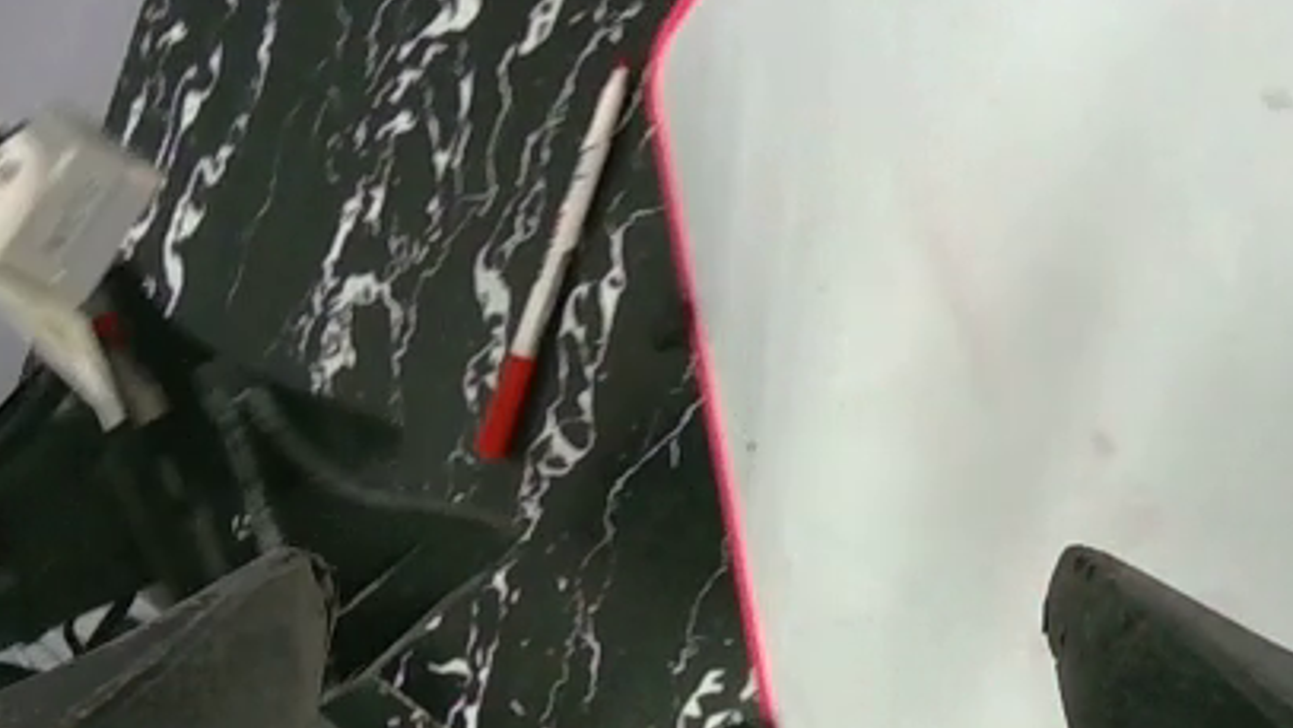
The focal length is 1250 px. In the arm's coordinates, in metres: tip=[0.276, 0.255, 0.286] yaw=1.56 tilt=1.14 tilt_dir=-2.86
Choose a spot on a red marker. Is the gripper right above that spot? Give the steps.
Red marker: at (500, 421)
Where the gripper would land: (1184, 628)
Gap right in the picture ≈ -0.257 m
Gap up in the picture ≈ 0.088 m
Picture right, in the arm's axes = (cos(yaw), sin(yaw)) = (cos(1.56), sin(1.56)) = (0.011, 1.000)
Picture up, in the arm's axes = (-sin(yaw), cos(yaw)) = (-1.000, 0.011)
Move = gap right × picture right + gap up × picture up = -0.257 × (0.011, 1.000) + 0.088 × (-1.000, 0.011) = (-0.091, -0.256) m
New position = tip + move = (0.276, 0.255) + (-0.091, -0.256) = (0.185, -0.001) m
Length of the move = √((-0.091)² + (-0.256)²) = 0.272 m
Lined up (within 0.02 m)? 0.272 ≥ 0.02, so no
